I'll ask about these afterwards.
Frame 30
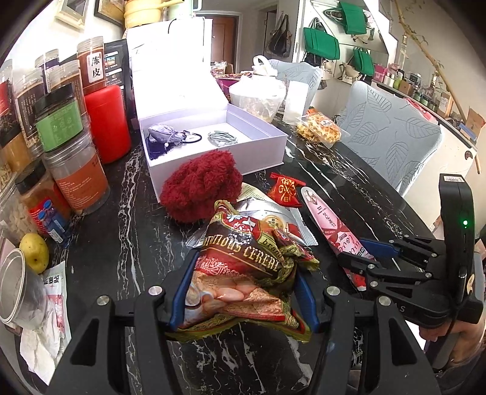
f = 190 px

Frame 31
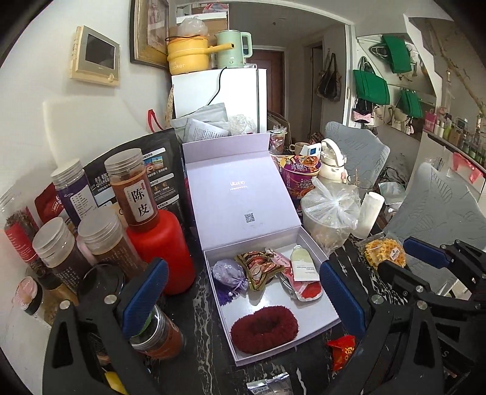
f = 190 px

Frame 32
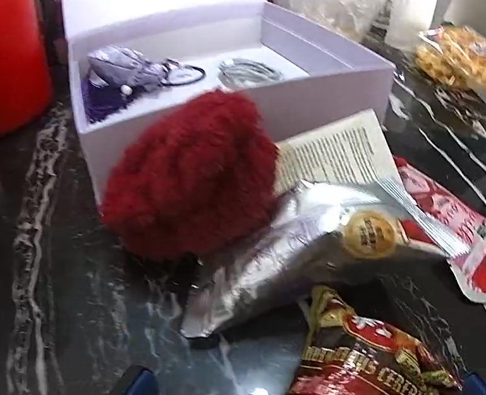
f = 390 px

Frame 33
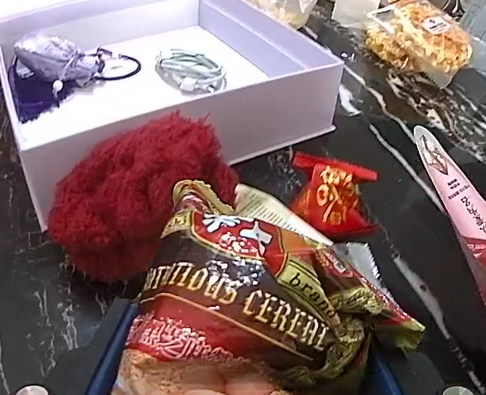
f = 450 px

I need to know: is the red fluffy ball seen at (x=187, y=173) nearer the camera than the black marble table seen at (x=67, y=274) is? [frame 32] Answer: yep
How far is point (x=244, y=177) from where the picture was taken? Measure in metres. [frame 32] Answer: ~0.149 meters
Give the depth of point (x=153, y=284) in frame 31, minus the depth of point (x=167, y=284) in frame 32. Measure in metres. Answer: -0.107 meters
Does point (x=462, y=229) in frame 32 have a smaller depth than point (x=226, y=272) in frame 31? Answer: yep
